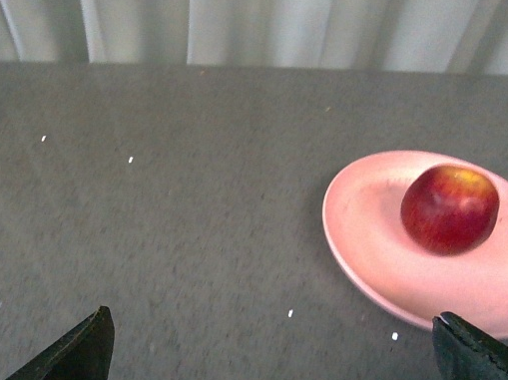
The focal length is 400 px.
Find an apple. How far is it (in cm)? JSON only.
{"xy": [449, 206], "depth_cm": 33.7}
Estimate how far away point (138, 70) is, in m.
0.633
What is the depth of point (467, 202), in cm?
33.5
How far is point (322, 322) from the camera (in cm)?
33.4
